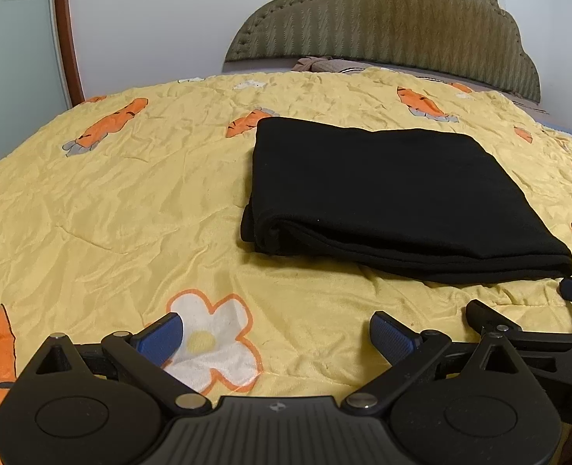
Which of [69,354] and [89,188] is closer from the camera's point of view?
[69,354]

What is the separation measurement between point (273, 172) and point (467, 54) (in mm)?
1734

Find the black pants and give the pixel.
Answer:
[388, 196]

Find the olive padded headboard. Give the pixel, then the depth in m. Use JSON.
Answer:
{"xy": [396, 23], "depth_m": 1.073}

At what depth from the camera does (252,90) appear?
0.491 m

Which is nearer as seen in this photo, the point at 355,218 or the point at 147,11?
the point at 355,218

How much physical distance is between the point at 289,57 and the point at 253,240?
49.81 inches

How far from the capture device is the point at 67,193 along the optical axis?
9.65 inches

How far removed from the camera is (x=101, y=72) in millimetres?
1026

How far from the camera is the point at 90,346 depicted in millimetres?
82

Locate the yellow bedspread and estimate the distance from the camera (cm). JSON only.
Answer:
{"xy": [105, 203], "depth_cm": 22.7}

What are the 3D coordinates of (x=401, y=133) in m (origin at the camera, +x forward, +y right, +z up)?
(0.279, 0.122, 0.105)

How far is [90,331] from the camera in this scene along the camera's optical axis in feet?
0.435

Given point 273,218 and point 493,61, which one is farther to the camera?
point 493,61

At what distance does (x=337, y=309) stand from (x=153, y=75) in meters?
1.385

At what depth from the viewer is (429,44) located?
3.763ft

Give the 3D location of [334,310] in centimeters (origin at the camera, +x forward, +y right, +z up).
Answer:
(15.3, 2.6, -4.2)

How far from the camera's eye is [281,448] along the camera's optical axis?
4.6 centimetres

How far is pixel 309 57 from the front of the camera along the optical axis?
1.144 meters

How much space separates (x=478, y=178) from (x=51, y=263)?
0.379 m
